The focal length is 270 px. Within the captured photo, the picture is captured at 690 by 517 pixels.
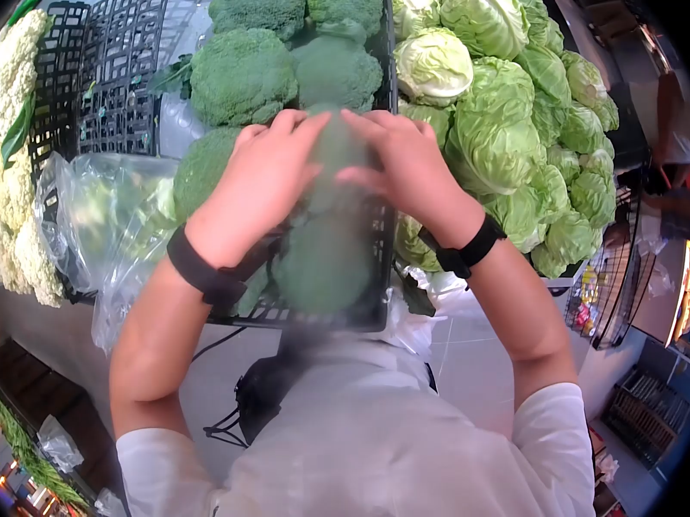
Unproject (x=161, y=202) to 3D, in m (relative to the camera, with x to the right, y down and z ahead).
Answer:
(-0.226, -0.071, 0.266)

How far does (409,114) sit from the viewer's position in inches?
13.81

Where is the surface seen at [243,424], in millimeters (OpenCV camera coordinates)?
(-156, 264, 336)

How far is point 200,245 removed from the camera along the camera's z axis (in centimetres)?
17.4

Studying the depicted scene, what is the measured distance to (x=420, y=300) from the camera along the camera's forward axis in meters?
0.40

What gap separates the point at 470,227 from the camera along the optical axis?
22.5 cm

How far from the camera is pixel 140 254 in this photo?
0.27 metres

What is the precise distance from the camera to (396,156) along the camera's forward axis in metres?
0.23

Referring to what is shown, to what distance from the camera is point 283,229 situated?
12.82 inches

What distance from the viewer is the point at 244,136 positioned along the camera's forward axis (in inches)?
8.81

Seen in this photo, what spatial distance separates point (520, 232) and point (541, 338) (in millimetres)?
218

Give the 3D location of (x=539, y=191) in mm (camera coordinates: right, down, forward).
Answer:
(354, -121, 374)

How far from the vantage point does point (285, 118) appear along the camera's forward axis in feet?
0.73
